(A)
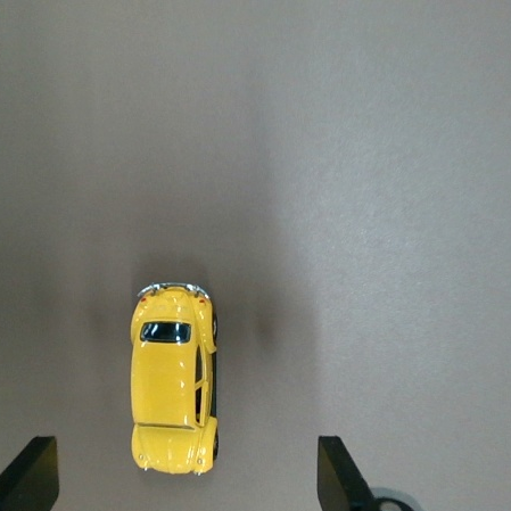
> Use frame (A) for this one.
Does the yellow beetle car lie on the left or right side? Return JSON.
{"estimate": "left"}
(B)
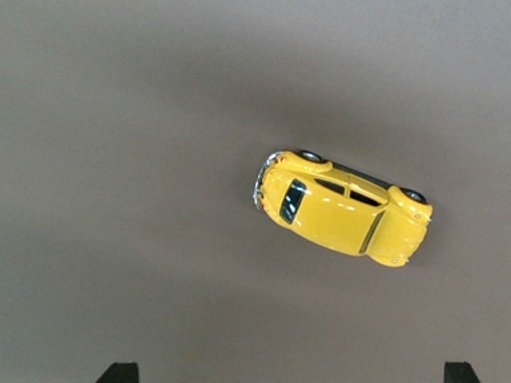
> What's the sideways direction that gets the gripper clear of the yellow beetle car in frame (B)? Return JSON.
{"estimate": "left"}
